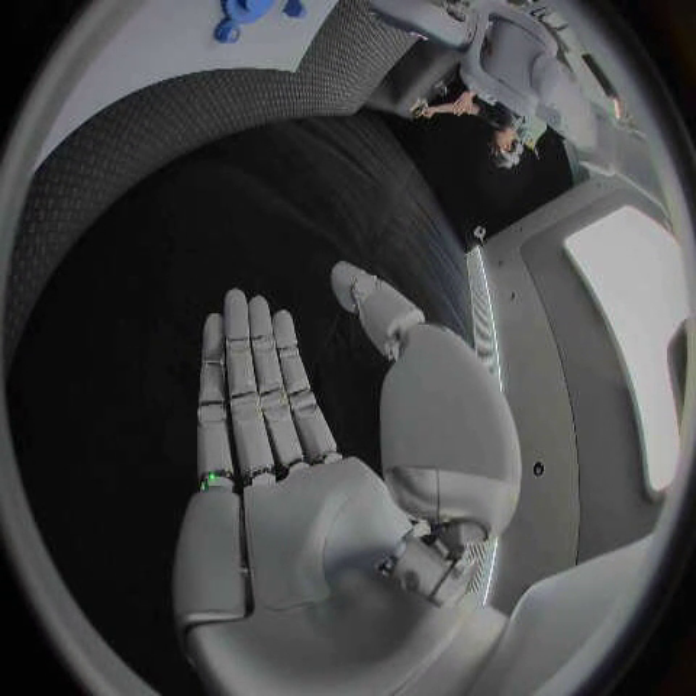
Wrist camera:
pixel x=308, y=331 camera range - 613 millimetres.
